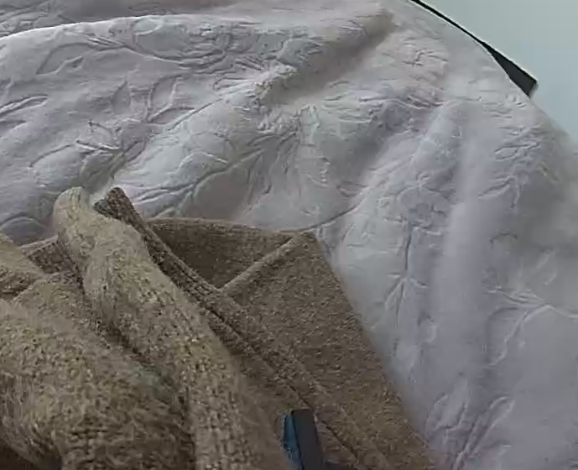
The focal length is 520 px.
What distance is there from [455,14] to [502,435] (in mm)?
1251

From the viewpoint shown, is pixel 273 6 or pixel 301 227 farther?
pixel 273 6

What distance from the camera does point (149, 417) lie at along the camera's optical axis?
0.236 ft

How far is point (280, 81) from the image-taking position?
35.0cm

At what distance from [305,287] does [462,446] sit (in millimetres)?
107

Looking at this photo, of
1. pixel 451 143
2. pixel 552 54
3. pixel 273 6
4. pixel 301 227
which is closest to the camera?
pixel 301 227

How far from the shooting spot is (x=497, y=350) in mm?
253

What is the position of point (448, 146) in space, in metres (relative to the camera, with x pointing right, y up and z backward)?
(0.110, 0.062, -0.342)

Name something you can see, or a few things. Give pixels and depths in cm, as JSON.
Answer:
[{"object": "bed", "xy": [156, 73], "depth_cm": 32.8}]

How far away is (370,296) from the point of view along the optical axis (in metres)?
0.266

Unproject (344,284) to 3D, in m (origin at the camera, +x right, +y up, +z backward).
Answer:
(0.029, -0.026, -0.269)

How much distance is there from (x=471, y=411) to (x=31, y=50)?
347mm

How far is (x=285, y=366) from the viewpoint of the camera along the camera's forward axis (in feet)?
0.679

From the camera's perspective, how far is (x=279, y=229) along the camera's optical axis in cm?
28.4

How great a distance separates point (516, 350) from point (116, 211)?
0.718 feet

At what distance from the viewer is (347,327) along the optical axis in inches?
9.36

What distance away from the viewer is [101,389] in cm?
7.3
